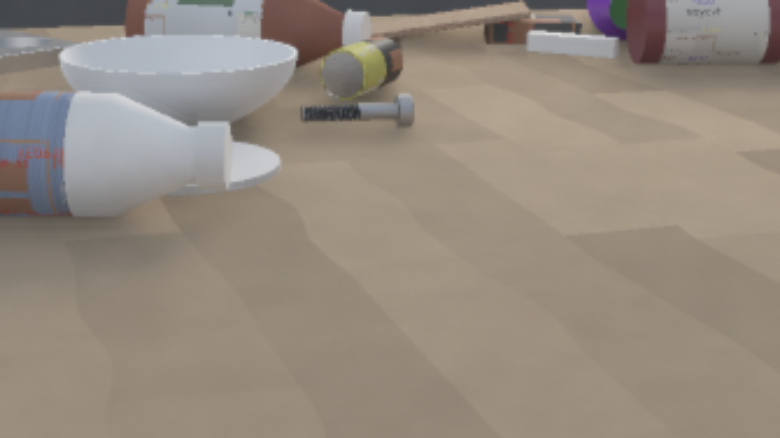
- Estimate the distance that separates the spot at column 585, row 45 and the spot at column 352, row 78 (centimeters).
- 25.5 cm
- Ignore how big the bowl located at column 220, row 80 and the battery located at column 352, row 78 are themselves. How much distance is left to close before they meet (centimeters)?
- 3.5 cm
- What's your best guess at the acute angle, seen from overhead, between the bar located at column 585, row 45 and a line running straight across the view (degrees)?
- 25°
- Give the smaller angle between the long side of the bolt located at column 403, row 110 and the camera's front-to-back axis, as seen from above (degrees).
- 78°
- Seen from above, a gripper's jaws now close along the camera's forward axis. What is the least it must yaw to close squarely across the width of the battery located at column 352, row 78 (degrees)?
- 67°
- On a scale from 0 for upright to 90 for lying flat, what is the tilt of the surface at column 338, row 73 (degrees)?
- 0°
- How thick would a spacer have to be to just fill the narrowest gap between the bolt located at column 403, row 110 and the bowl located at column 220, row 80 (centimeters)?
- 1.8 cm
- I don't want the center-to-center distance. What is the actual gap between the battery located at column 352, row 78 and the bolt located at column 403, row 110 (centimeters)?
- 6.3 cm
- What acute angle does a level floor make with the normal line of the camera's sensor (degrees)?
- 16°
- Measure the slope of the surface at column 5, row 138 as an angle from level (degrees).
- 62°
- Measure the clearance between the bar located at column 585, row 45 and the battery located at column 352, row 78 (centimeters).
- 18.3 cm
